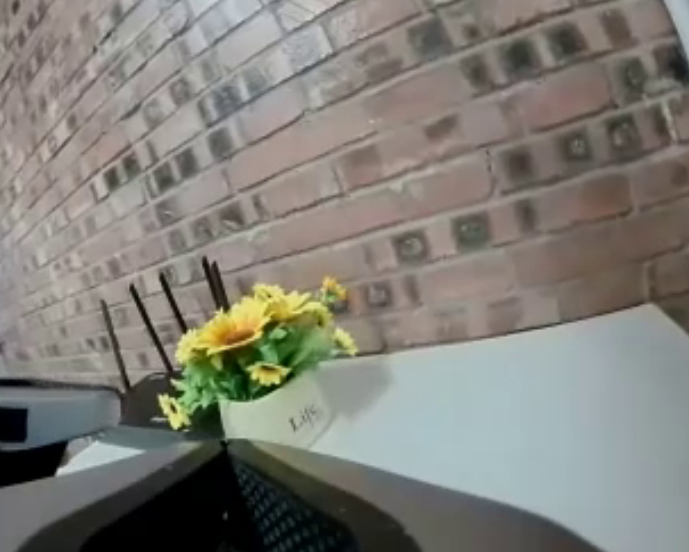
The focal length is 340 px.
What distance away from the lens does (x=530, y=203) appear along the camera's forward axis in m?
0.43

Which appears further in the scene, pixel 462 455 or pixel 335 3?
pixel 335 3

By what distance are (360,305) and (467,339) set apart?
0.522 ft

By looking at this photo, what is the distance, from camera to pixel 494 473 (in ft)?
0.88

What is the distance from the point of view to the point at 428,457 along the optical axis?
307 mm

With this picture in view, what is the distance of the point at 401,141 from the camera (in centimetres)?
44.6

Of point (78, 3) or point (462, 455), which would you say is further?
point (78, 3)

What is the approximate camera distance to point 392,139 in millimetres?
447

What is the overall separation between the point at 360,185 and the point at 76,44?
70.8cm

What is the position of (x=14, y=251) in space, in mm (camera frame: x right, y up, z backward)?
(-1087, 86, -796)

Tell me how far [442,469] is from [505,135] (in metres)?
0.37

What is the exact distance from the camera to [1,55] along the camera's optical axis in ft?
1.89

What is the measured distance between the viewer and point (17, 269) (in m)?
0.82

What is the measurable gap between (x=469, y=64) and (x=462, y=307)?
1.011 ft

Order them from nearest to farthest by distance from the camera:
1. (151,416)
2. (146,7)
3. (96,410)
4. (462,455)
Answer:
(96,410)
(462,455)
(151,416)
(146,7)

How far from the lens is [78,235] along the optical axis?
26.30 inches

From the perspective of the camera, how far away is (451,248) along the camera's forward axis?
47.0 centimetres

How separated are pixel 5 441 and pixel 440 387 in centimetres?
41.7

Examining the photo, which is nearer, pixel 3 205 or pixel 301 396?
pixel 301 396

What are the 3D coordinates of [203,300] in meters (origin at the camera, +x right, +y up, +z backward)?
(-0.262, -0.049, -0.609)

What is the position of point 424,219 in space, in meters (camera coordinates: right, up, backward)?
(0.106, 0.074, -0.468)

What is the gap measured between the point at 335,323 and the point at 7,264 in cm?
121.3

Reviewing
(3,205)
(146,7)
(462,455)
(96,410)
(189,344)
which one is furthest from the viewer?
(3,205)
